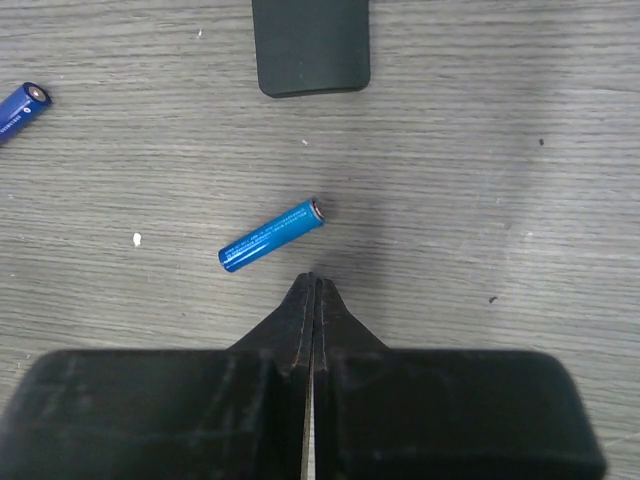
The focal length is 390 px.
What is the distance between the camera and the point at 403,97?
130 millimetres

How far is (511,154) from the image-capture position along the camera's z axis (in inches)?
5.06

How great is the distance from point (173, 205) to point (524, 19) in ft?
0.451

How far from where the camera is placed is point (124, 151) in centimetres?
15.3

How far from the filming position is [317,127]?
0.452 ft

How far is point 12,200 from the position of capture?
0.553 ft

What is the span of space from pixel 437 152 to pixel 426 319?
6.1 centimetres

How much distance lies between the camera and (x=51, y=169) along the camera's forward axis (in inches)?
6.35

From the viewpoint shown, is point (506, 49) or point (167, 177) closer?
point (506, 49)

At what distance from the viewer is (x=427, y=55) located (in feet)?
0.413

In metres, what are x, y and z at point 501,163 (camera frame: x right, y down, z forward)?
(0.060, -0.025, 0.130)

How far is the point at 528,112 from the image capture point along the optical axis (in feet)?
0.409

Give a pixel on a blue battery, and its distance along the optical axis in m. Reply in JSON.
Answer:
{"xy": [272, 235], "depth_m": 0.140}

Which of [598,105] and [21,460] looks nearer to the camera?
[21,460]

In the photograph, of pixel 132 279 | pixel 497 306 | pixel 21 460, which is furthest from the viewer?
pixel 132 279

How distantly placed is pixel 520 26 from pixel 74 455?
14.6cm

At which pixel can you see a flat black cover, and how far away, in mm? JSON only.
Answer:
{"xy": [312, 45], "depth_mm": 128}

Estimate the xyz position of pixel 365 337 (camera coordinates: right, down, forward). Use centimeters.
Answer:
(1.0, 2.2, 8.9)

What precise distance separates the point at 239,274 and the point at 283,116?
2.50 inches
